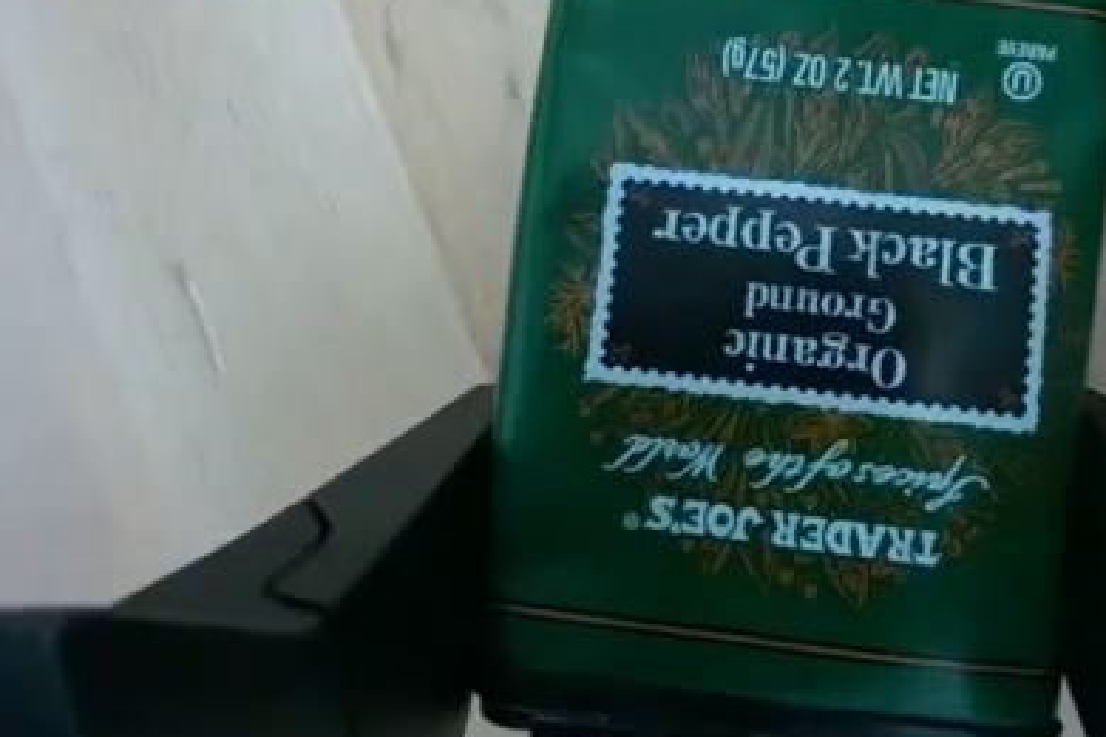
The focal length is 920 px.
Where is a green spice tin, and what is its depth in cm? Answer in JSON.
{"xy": [818, 160], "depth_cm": 8.8}
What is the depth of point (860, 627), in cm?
8.4
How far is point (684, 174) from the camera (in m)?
0.088
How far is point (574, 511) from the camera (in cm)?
8.6
